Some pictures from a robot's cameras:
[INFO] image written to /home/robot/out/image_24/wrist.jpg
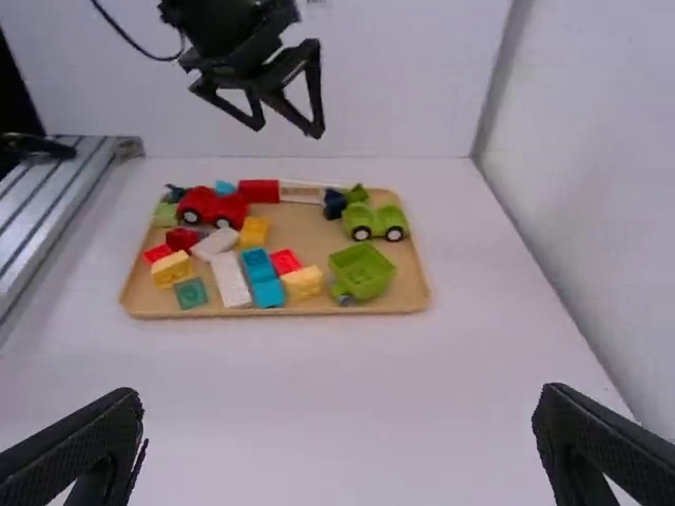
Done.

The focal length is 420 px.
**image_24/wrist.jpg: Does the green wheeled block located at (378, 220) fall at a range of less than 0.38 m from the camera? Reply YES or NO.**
NO

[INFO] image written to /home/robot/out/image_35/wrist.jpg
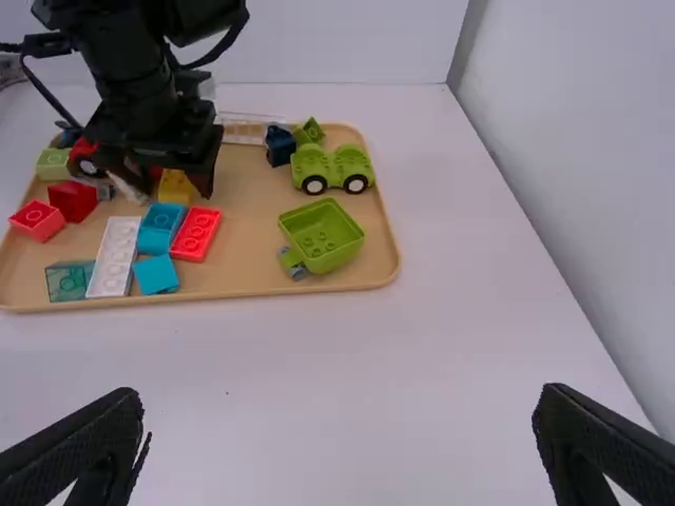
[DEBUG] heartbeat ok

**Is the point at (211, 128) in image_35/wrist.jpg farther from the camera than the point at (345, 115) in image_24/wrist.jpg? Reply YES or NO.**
NO

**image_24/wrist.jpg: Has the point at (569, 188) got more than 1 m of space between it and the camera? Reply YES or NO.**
NO

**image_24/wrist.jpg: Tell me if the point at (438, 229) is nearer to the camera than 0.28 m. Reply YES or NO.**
NO

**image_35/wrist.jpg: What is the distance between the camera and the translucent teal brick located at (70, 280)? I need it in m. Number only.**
0.367

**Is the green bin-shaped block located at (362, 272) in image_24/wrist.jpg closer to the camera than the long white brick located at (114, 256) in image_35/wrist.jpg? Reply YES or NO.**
NO

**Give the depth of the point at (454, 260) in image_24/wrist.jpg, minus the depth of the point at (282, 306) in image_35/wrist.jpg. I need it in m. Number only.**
0.206

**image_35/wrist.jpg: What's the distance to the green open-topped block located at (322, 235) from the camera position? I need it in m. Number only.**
0.413

